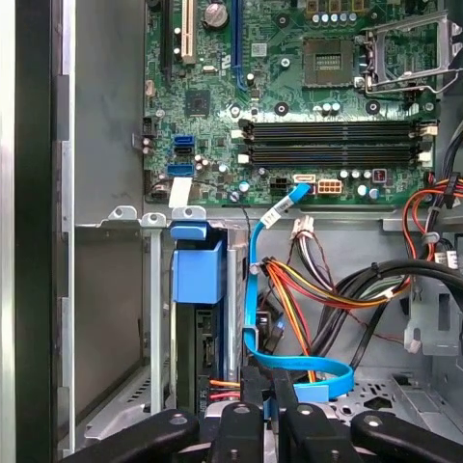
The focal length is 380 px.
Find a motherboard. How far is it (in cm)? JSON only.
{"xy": [266, 100], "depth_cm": 32.6}
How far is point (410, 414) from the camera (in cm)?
26.3
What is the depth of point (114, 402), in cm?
24.0
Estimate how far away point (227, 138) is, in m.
0.33
